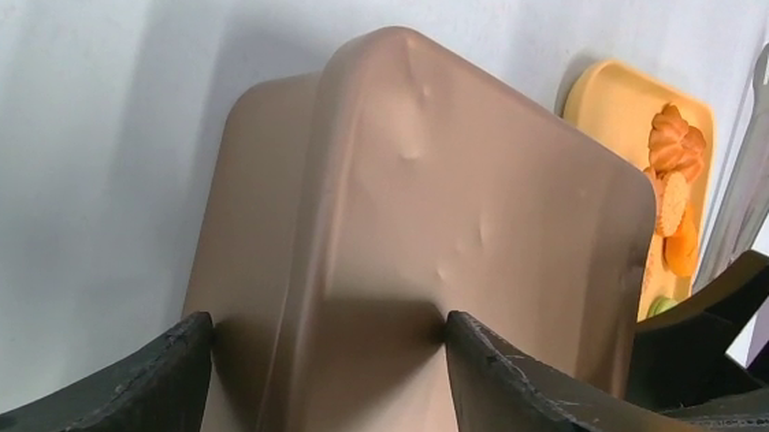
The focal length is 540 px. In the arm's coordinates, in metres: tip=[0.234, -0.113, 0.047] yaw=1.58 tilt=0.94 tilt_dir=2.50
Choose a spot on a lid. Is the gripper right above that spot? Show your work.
Lid: at (496, 203)
Going straight down, the gripper lands at: (329, 324)
Error right in the image ≈ 0.040 m
Error up in the image ≈ 0.033 m
Image right, in the arm's axes = (cos(yaw), sin(yaw)) = (cos(1.58), sin(1.58)) = (-0.009, 1.000)
Image up, in the arm's axes = (-sin(yaw), cos(yaw)) = (-1.000, -0.009)
Move = error right × image right + error up × image up = 0.040 × (-0.009, 1.000) + 0.033 × (-1.000, -0.009) = (-0.033, 0.040) m
Target = tip + move = (0.234, -0.113) + (-0.033, 0.040) = (0.201, -0.073) m
Length of the move = √((-0.033)² + 0.040²) = 0.052 m
Lined up (within 0.02 m)? 0.052 ≥ 0.02, so no
